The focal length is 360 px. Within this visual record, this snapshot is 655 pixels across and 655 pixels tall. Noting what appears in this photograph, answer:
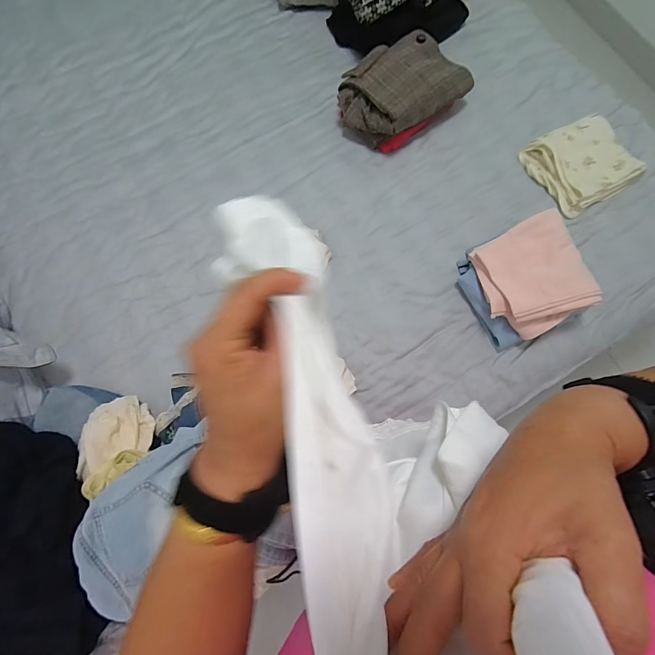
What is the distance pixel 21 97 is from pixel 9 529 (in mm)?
1046

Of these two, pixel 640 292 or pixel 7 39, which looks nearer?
pixel 640 292

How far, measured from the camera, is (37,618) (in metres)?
0.534

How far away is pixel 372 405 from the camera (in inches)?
28.75

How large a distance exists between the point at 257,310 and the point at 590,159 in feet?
3.278

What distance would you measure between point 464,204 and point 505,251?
191 mm

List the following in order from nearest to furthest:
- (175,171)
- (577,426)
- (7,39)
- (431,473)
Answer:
(577,426) < (431,473) < (175,171) < (7,39)

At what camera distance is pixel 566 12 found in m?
1.628

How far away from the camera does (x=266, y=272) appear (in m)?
0.205

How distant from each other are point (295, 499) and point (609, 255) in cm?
92.9

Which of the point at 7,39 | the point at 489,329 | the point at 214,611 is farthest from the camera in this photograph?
the point at 7,39

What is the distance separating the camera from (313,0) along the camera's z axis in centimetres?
97.3

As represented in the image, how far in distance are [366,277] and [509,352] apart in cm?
34.1

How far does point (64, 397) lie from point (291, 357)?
2.320 feet

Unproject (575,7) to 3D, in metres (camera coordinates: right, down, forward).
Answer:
(1.098, -1.419, 1.583)

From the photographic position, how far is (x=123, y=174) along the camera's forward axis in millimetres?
876

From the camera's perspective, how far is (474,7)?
977mm

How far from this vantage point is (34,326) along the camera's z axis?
77.4 cm

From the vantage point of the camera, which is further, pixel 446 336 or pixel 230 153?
pixel 230 153

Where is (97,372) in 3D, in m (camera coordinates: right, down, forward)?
(-0.495, 0.098, 0.769)

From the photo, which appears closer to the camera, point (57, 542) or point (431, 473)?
point (431, 473)

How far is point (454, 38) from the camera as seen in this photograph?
3.134ft

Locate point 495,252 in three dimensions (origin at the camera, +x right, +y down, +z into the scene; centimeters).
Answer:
(34.1, -15.3, 72.6)
